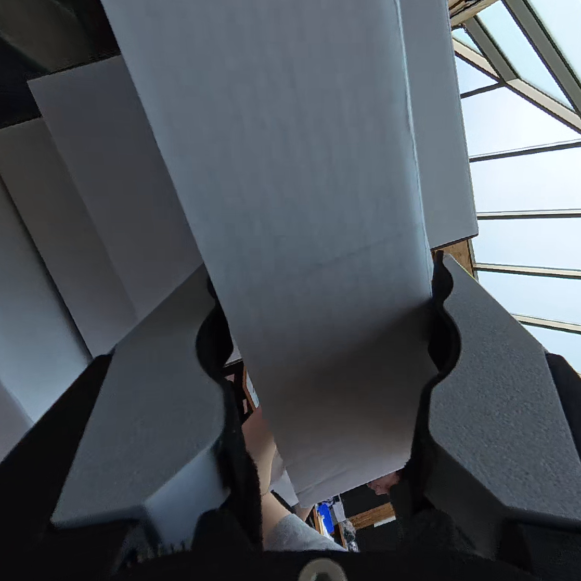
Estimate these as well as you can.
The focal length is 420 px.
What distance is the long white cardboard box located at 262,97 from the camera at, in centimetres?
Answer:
8.2 centimetres
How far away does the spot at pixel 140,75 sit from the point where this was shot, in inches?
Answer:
3.1 inches
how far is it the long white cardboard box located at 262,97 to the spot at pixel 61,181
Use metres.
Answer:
0.203 metres
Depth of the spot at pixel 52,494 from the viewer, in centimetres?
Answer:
6.8 centimetres
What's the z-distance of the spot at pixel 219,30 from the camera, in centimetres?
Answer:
7.7 centimetres
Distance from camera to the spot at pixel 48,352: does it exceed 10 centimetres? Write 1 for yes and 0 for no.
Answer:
1
